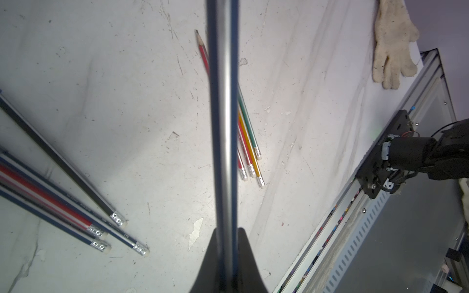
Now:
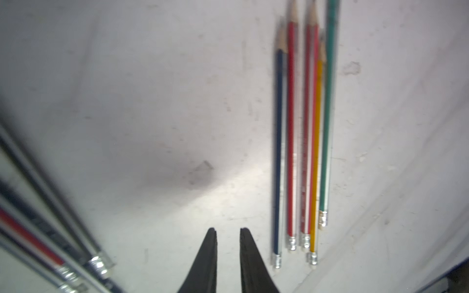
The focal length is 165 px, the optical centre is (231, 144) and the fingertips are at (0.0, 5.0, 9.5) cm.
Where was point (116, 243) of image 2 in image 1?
[125, 203]
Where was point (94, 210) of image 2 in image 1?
[106, 182]
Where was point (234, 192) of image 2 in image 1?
[197, 148]
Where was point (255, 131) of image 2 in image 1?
[198, 107]
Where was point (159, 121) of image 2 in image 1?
[139, 113]
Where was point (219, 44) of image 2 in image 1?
[164, 63]
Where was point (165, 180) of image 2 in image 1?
[150, 150]
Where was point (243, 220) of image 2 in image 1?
[208, 166]
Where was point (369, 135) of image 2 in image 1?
[267, 96]
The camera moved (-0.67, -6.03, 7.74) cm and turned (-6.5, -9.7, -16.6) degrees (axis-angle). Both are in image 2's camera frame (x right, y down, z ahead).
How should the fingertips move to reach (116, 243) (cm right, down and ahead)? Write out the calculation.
In image 1: (125, 203)
Lens distortion: small
Without the rotation = (125, 203) rotated by (6.5, 9.7, 16.6) degrees = (154, 154)
Parallax in y = 154 - 243 = -89 px
Pixels from centre = 154 - 144 = 10 px
Depth = (focal length * move down - pixels from centre * move ahead) / parallax = (165 * (-6.03) - 10 * 7.74) / (-89) = (-994.95 - 77.4) / (-89) = -1072.35 / (-89) = 12.0 cm
Right of the camera ~ -8.4 cm
Down from the camera ~ 6.8 cm
From the fingertips = (right, down, depth) - fingertips = (-8.4, 6.8, 12.0) - (0.0, 5.0, 9.5) = (-8.4, 1.8, 2.5) cm
Would the fingertips close on that exact spot? no
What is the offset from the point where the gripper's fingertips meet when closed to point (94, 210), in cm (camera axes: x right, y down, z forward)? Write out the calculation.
In image 1: (106, 182)
Lens distortion: small
Without the rotation = (106, 182) rotated by (6.5, 9.7, 16.6) degrees = (143, 131)
Parallax in y = 131 - 210 = -79 px
Pixels from centre = 131 - 144 = -13 px
Depth = (focal length * move down - pixels from centre * move ahead) / parallax = (165 * (-6.03) - (-13) * 7.74) / (-79) = (-994.95 - (-100.62)) / (-79) = -894.33 / (-79) = 11.3 cm
Right of the camera ~ -9.4 cm
Down from the camera ~ 4.3 cm
From the fingertips = (right, down, depth) - fingertips = (-9.4, 4.3, 11.3) - (0.0, 5.0, 9.5) = (-9.4, -0.7, 1.8) cm
Would the fingertips close on that exact spot? no
